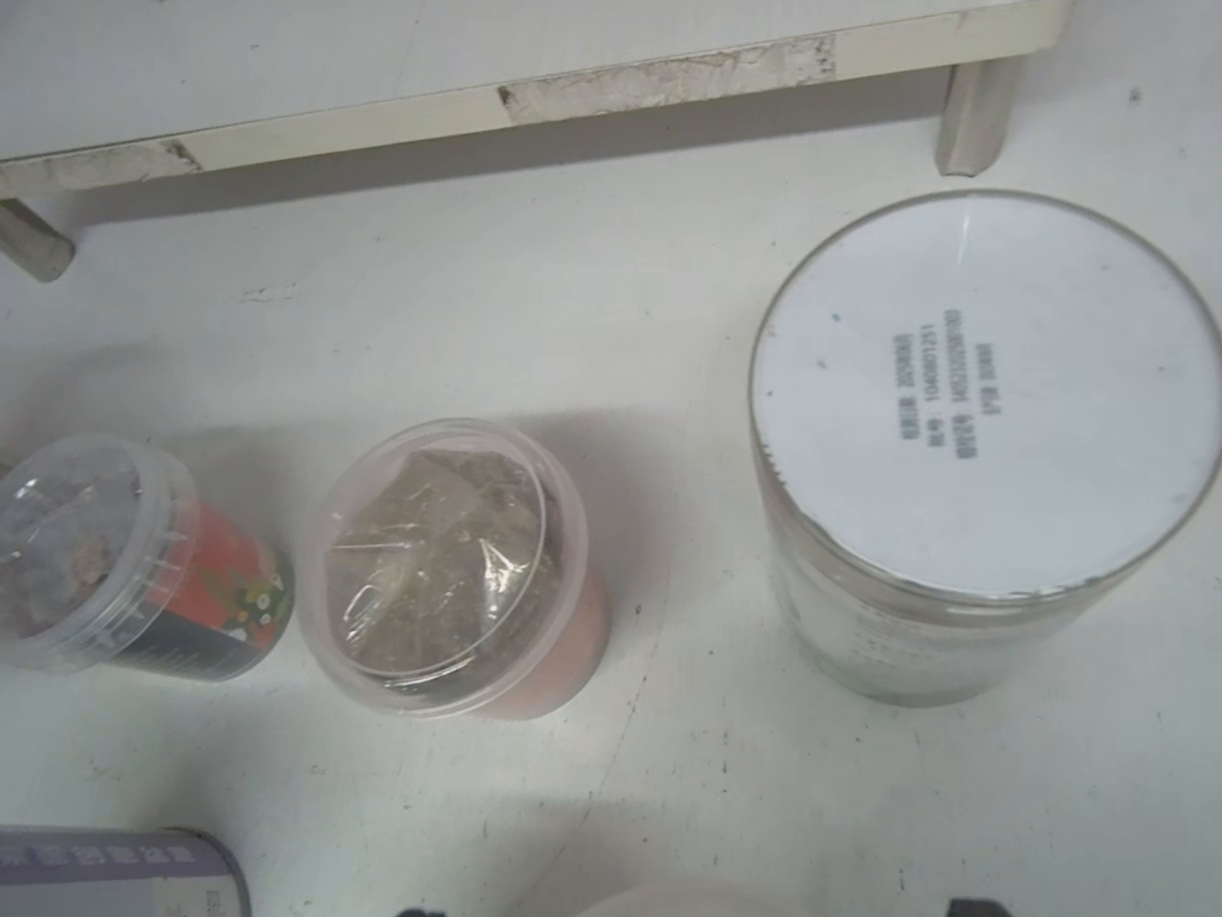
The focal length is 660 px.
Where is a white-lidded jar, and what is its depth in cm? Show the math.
Location: (995, 373)
Endpoints: (818, 249), (1104, 591)
Span in pixels = √((1104 - 818)² + (591 - 249)²) = 446 px
True span ≈ 8.1 cm
Distance from the camera = focal length × true span / span in pixels = 660 × 8.1 / 446 = 12.0 cm
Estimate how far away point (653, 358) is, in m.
0.26
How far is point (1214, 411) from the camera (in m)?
0.12
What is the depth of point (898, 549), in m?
0.12
